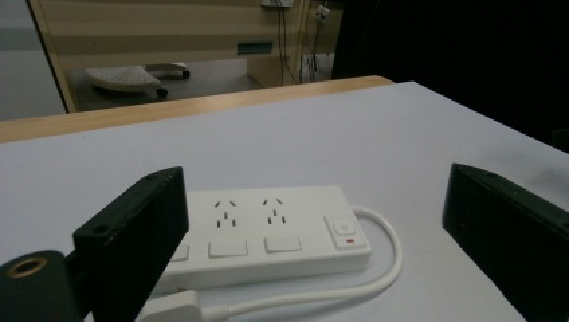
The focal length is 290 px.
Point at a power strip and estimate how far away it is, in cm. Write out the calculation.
Position in the image: (267, 234)
Endpoints: (252, 189), (263, 281)
Span in pixels = √((263 - 252)² + (281 - 189)²) = 93 px
Physical span ≈ 8.6 cm
Distance from the camera = focal length · physical span / span in pixels = 290 · 8.6 / 93 = 26.8 cm
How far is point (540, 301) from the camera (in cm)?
6.6
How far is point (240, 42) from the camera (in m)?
1.536
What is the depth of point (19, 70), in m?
1.119
